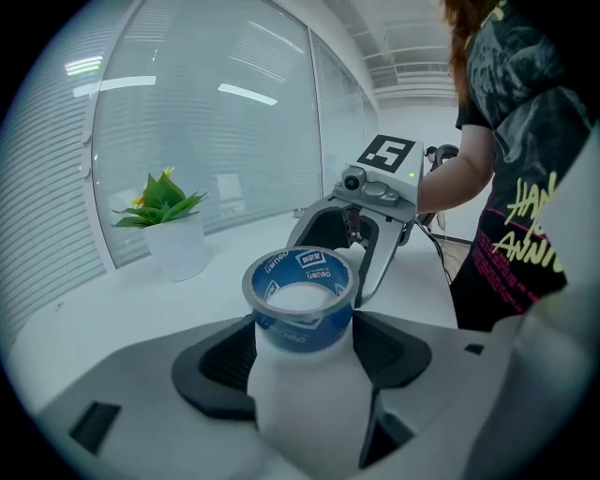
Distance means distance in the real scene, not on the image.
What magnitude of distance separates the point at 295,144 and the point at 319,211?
66.6 cm

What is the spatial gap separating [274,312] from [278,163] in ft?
2.216

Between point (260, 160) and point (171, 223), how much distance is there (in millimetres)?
498

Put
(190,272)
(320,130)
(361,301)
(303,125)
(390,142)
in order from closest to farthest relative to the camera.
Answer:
1. (361,301)
2. (390,142)
3. (190,272)
4. (303,125)
5. (320,130)

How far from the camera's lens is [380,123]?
6.154 ft

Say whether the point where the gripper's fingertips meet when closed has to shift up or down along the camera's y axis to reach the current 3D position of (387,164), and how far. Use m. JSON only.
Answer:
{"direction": "up", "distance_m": 0.142}

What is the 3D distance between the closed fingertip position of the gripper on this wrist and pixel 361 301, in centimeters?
4.4

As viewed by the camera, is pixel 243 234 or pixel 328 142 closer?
pixel 243 234

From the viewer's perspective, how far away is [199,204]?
0.401 meters

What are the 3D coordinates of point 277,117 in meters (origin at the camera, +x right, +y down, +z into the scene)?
(-0.116, -0.581, 0.531)

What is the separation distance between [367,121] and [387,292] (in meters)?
2.193

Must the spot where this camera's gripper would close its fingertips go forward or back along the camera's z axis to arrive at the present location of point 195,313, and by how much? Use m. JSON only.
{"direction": "forward", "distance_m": 0.026}

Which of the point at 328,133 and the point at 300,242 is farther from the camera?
the point at 328,133

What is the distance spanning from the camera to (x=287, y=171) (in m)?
0.660

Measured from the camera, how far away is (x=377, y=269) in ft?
0.395

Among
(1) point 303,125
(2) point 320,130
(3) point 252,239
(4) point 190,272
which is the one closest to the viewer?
(4) point 190,272

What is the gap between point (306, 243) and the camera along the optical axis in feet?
0.611

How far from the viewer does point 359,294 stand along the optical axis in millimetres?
114

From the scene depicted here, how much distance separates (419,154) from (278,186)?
1.980ft

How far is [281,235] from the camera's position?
14.75 inches

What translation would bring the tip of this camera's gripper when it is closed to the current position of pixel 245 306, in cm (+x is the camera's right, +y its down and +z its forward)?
(-7.5, 2.3, 4.2)

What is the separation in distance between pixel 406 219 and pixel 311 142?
84.0 centimetres

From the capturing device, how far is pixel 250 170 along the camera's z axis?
20.31 inches

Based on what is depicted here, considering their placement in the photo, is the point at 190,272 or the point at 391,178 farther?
the point at 190,272

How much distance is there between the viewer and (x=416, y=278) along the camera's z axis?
17.5 centimetres

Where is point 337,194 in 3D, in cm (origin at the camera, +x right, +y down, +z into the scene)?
(4.9, -6.6, 19.0)

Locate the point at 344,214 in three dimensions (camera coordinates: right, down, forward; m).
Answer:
(0.056, -0.036, 0.179)
